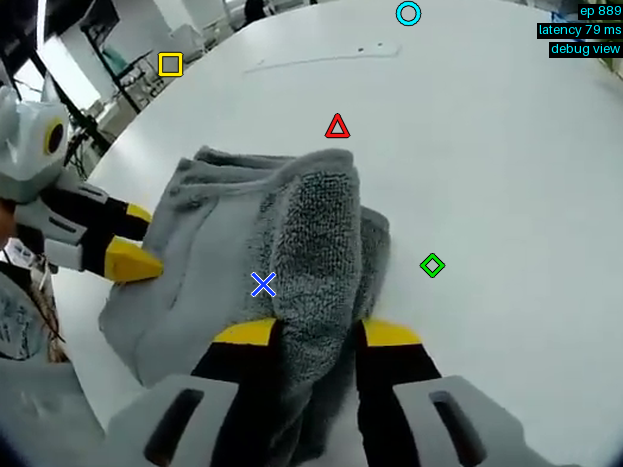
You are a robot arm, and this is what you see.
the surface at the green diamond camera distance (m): 0.14
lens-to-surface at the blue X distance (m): 0.13
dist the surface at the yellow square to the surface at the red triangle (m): 3.83
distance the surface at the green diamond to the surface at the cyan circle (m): 0.57
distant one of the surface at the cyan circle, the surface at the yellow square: surface at the yellow square
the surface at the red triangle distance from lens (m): 0.23
